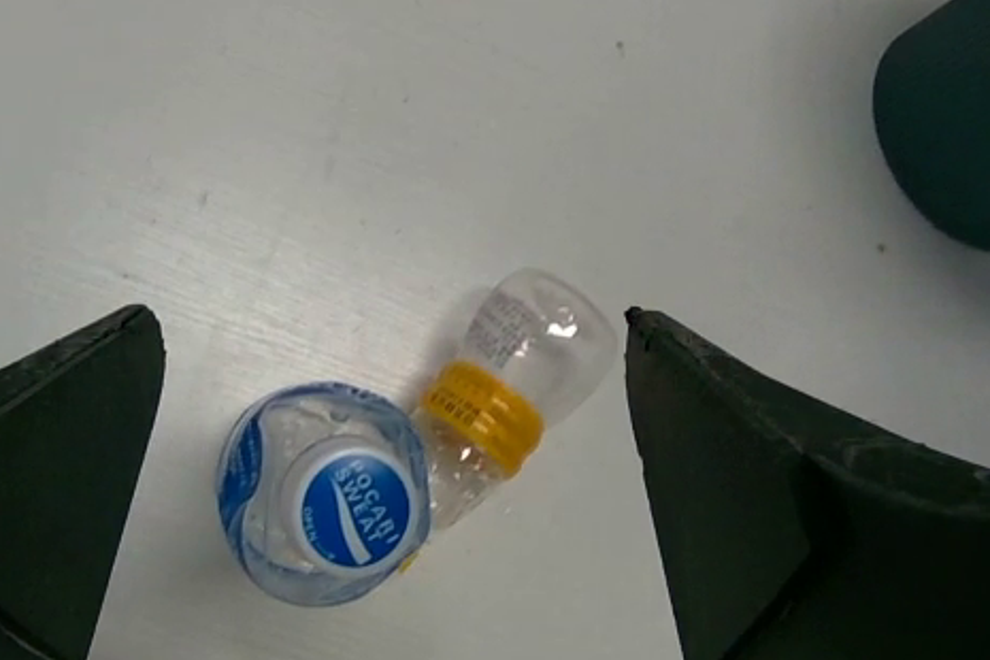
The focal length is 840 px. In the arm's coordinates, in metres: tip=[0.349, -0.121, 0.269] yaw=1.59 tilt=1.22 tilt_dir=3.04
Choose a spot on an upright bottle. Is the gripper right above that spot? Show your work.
Upright bottle: pixel (326, 492)
Where the gripper would land: (296, 390)
Error right in the picture ≈ 0.000 m
Error up in the picture ≈ -0.028 m
Picture right, in the arm's axes = (cos(yaw), sin(yaw)) = (cos(1.59), sin(1.59)) = (-0.019, 1.000)
Picture up, in the arm's axes = (-sin(yaw), cos(yaw)) = (-1.000, -0.019)
Move = error right × picture right + error up × picture up = 0.000 × (-0.019, 1.000) + (-0.028) × (-1.000, -0.019) = (0.028, 0.001) m
New position = tip + move = (0.349, -0.121) + (0.028, 0.001) = (0.377, -0.120) m
Distance to move = √(0.028² + 0.001²) = 0.028 m
Lined up (within 0.02 m)? 0.028 ≥ 0.02, so no
